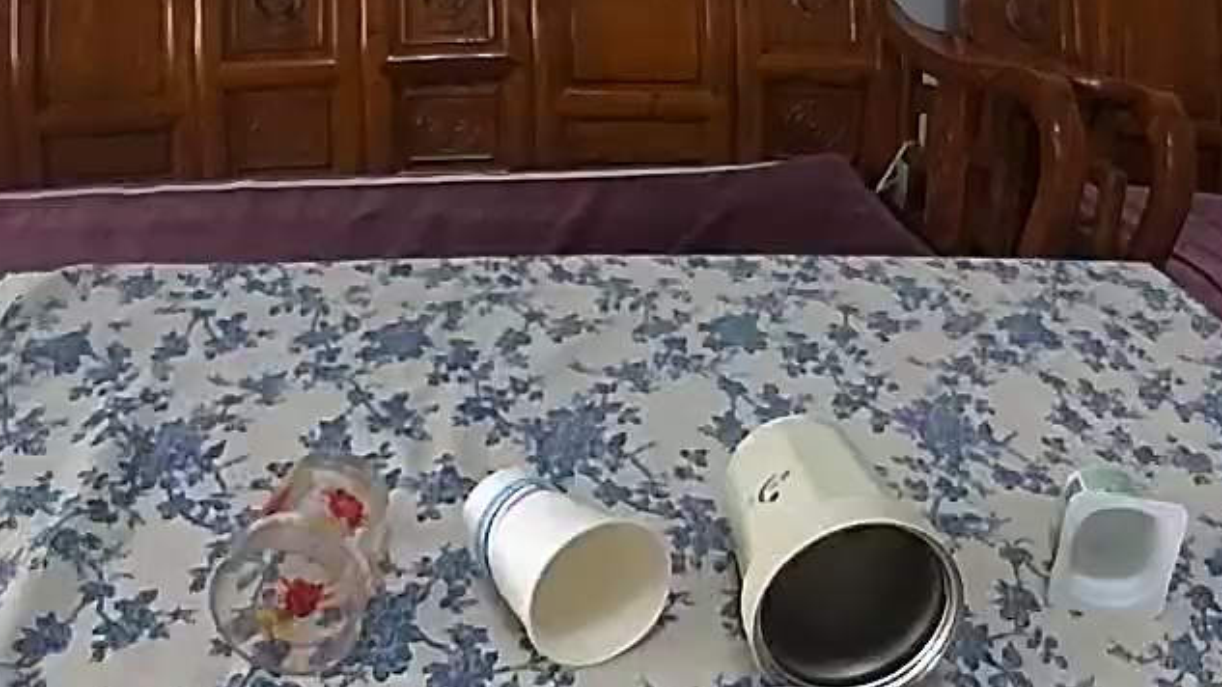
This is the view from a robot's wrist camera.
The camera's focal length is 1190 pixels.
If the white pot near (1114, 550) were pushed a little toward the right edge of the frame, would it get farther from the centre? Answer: yes
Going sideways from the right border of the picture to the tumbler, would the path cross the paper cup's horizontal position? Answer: no
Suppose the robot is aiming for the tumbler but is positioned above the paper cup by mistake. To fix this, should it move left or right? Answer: right
